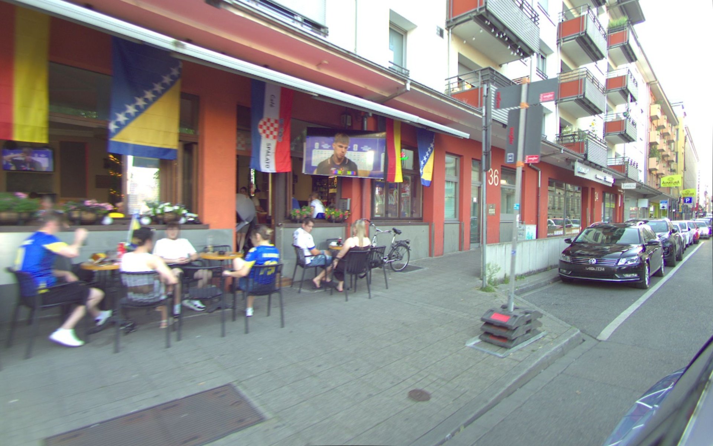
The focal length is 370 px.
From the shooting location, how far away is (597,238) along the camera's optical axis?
10.5 metres

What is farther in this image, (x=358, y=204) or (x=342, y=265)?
(x=358, y=204)

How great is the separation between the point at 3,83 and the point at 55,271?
2.14 m

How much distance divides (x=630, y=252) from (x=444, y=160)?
5806 millimetres

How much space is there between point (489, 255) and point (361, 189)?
10.2 ft

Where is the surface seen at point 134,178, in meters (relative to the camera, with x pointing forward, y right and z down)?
(5.74, -3.38, -0.59)

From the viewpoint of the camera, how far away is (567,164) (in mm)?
18774

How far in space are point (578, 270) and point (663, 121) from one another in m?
49.0

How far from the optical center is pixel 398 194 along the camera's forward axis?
1005 centimetres

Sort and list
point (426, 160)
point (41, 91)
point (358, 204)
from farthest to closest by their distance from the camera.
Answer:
point (426, 160)
point (358, 204)
point (41, 91)

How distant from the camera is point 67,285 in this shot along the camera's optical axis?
12.4ft

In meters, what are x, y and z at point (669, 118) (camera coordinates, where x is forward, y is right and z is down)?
(50.52, 43.58, -13.27)

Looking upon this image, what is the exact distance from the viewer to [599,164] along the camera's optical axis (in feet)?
63.2

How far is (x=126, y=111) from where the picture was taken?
5004 mm

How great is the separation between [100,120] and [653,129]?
167 ft

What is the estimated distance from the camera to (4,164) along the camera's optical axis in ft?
36.0

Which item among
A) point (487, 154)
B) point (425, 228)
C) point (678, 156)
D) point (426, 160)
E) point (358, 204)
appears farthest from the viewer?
point (678, 156)

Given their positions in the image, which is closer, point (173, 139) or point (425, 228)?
point (173, 139)

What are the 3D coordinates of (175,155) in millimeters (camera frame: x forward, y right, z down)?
(5581, -2667, -922)

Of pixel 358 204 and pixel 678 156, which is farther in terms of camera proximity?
pixel 678 156

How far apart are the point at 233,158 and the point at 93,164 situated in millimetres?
8245

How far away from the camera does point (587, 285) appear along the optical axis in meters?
8.49

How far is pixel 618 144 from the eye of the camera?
2733cm
